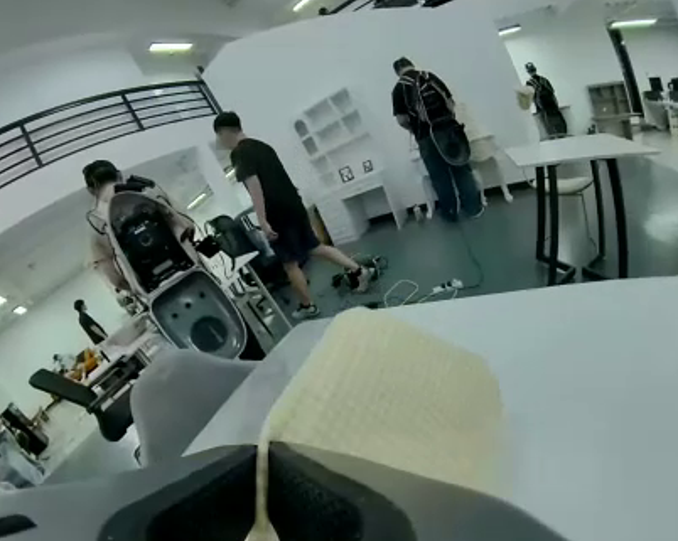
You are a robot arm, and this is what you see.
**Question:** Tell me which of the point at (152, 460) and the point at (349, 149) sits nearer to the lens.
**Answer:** the point at (152, 460)

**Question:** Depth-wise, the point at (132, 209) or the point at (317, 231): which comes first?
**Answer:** the point at (132, 209)

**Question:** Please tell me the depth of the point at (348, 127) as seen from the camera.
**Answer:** 3.44 m

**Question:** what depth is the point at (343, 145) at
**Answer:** 3.65 m

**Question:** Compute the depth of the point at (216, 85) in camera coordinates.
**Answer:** 3.78 m

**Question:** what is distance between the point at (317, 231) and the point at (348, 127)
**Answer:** 1.53 m

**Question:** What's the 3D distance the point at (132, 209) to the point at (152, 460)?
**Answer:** 0.98 m

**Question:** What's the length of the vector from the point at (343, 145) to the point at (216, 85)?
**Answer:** 2.58 m

